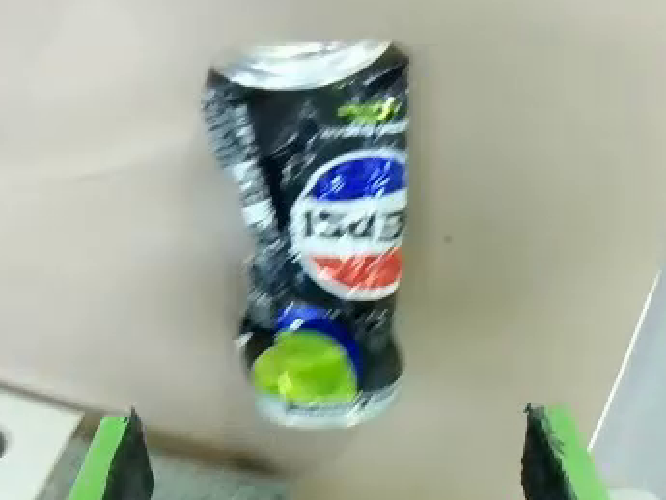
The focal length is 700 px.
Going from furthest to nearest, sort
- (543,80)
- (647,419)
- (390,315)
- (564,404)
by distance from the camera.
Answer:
(647,419) → (564,404) → (543,80) → (390,315)

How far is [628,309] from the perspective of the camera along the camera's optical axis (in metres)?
0.283

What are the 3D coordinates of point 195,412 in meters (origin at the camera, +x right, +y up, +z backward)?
(-0.057, -0.067, -0.281)

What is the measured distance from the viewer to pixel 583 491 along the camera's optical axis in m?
0.108

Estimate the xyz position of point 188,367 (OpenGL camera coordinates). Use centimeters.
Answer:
(-5.9, -4.8, -27.7)

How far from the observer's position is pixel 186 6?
0.808 feet

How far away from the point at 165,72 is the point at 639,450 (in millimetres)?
1362

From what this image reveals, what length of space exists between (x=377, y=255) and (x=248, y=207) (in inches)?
1.83

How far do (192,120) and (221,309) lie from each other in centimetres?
7.4

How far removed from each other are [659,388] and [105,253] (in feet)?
4.251

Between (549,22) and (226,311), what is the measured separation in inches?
6.72

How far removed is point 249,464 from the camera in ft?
0.945

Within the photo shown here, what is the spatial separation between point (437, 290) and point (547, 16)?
0.384 feet

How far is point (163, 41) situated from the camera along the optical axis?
0.815ft

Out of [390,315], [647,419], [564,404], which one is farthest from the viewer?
[647,419]

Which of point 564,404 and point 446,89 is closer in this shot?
point 446,89

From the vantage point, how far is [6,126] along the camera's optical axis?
0.824 feet

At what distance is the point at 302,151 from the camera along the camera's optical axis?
0.223 m

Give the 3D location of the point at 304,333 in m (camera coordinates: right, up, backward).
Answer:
(-0.009, -0.027, -0.228)

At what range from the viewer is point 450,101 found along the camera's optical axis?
10.22 inches

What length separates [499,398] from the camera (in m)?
0.288

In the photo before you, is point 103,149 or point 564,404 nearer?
point 103,149
